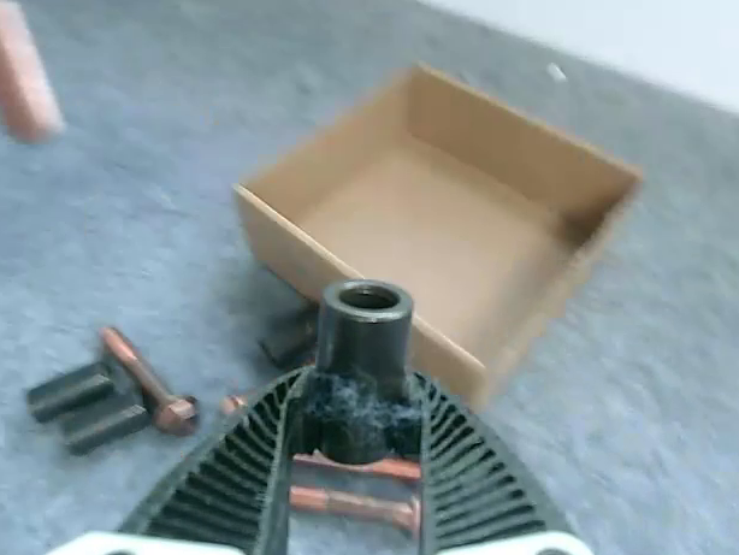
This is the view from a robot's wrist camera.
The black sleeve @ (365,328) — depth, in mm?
103
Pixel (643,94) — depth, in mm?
400
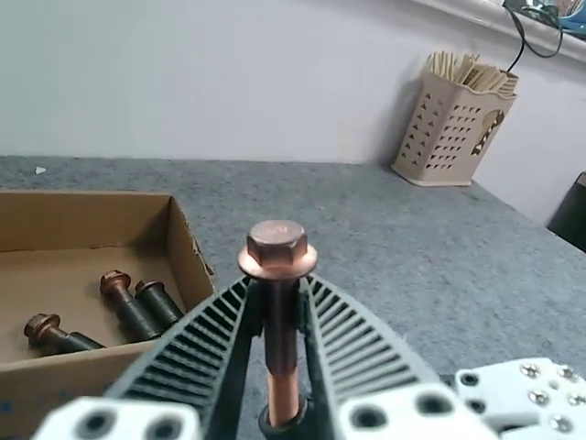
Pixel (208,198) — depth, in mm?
432
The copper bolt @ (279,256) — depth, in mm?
112
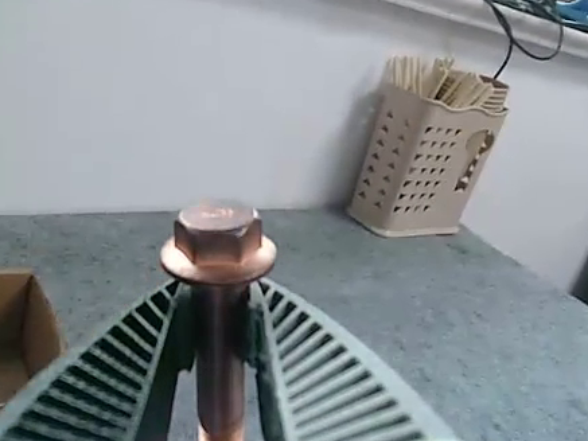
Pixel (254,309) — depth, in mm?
116
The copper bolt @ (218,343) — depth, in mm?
120
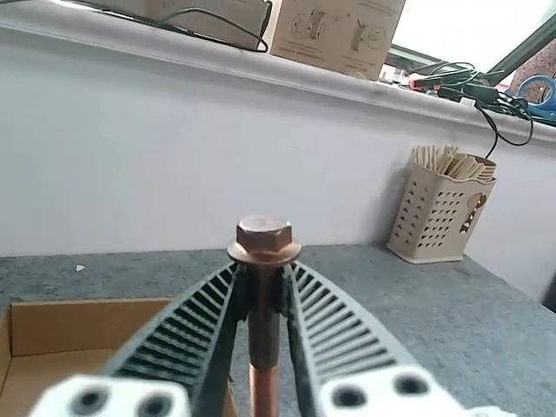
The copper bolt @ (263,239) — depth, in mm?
121
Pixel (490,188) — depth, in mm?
720
